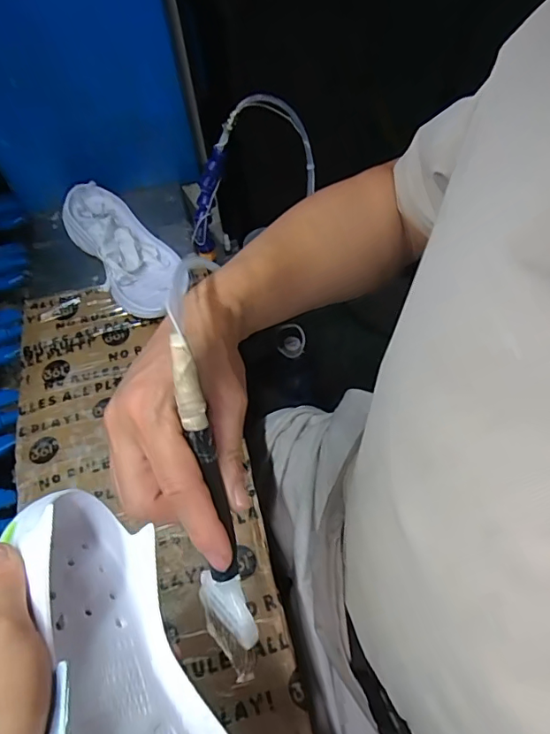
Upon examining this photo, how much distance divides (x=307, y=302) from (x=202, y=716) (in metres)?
0.267

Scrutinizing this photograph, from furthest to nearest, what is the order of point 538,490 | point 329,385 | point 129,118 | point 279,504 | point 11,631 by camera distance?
1. point 329,385
2. point 129,118
3. point 279,504
4. point 11,631
5. point 538,490

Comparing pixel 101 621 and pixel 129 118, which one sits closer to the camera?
pixel 101 621

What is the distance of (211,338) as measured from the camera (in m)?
0.296

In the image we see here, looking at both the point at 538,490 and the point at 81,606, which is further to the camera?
the point at 81,606

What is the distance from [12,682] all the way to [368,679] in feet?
0.831

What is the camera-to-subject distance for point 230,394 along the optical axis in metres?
0.280

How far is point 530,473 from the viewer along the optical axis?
0.551 ft

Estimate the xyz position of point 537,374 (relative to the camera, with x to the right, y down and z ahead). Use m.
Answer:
(0.088, 0.003, 0.170)

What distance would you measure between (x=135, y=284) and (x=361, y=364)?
0.913 meters

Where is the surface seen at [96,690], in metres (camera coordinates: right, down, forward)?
(-0.085, 0.154, 0.242)

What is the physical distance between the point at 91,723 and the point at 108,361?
1.468 ft

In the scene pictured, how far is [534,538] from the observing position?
167 millimetres

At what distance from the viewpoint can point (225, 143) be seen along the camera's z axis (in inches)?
24.64

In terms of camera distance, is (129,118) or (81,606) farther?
(129,118)

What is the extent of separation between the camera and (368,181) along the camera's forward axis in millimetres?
395

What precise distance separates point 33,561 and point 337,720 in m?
0.362

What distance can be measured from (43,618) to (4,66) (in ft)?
2.781

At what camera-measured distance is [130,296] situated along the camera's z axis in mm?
657

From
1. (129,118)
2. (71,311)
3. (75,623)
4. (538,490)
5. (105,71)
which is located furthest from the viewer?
(129,118)

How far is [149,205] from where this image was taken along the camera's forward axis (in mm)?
774

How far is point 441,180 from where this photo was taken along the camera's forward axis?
296 millimetres

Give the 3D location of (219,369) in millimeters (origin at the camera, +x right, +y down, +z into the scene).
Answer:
(-30, 1, 277)
